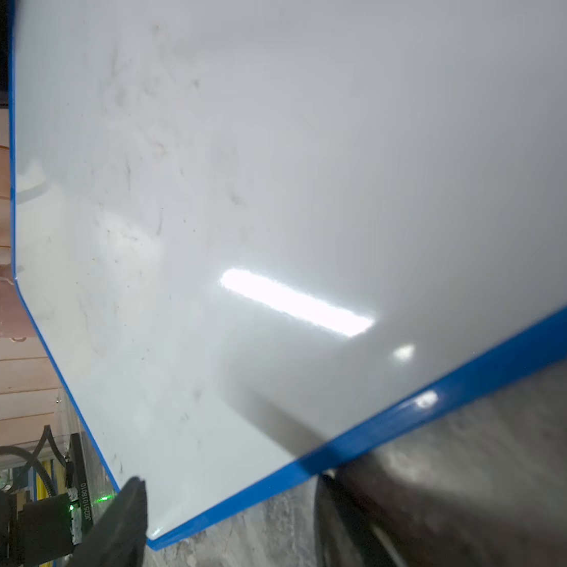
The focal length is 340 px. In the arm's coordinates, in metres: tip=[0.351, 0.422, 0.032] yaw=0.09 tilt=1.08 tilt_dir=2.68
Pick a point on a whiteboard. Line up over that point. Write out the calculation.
Whiteboard: pixel (293, 212)
Going straight down, the gripper lands at: (286, 479)
Offset right in the image ~ 0.021 m
Offset up in the image ~ 0.069 m
Image right, in the arm's axes = (cos(yaw), sin(yaw)) = (cos(0.09), sin(0.09)) = (0.996, 0.090)
Image up, in the arm's axes = (-sin(yaw), cos(yaw)) = (-0.090, 0.996)
Move = offset right * image right + offset up * image up = 0.021 * (0.996, 0.090) + 0.069 * (-0.090, 0.996) = (0.015, 0.071) m
New position = tip + move = (0.351, 0.422) + (0.015, 0.071) = (0.366, 0.493) m
Length of the move = sqrt(0.015**2 + 0.071**2) = 0.073 m
Lined up already (within 0.02 m)? 0.073 >= 0.02, so no
